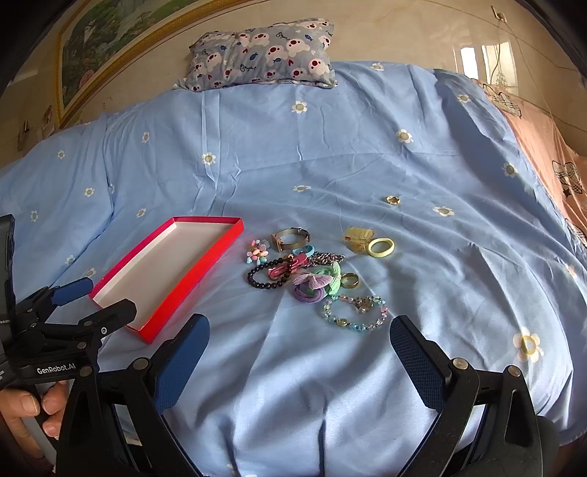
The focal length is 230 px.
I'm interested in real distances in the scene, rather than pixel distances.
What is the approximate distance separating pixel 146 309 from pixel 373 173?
56.7 cm

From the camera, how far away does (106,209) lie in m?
0.682

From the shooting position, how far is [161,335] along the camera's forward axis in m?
0.236

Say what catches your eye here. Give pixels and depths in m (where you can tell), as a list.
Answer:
- clear bead bracelet [354, 312]
- small gold ring [392, 200]
- black bead bracelet [265, 276]
- purple hair tie [310, 291]
- watch [289, 239]: 0.385 m

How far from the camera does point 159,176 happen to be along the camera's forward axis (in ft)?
2.175

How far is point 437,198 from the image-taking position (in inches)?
16.84

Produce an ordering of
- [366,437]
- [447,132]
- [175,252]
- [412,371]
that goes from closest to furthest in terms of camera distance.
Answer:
[412,371] → [366,437] → [175,252] → [447,132]

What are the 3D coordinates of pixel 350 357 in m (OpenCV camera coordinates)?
(0.046, 0.094, 0.182)

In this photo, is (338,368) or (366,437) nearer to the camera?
(366,437)

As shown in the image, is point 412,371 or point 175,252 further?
point 175,252

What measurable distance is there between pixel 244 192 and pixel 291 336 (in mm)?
475

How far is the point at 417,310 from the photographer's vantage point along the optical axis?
20.2 centimetres

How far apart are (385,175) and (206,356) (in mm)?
534

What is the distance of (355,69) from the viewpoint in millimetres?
542

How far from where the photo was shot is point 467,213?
353mm

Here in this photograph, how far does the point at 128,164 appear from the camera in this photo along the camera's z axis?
0.669 meters

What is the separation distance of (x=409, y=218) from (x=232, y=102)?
0.642 metres

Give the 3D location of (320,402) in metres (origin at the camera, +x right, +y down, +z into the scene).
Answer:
(0.018, 0.119, 0.150)
